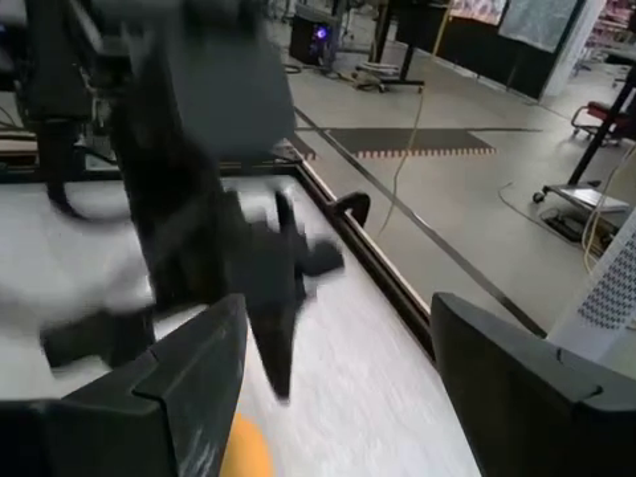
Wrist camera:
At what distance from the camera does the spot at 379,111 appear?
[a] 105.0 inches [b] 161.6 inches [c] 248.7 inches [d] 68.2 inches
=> b
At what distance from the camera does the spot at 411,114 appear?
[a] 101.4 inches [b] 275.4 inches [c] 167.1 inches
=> c
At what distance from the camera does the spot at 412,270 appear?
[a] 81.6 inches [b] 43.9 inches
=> a
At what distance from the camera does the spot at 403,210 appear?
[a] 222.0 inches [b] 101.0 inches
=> b
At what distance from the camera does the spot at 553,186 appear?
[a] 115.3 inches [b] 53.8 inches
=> a
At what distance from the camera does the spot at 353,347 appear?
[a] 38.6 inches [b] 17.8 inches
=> b
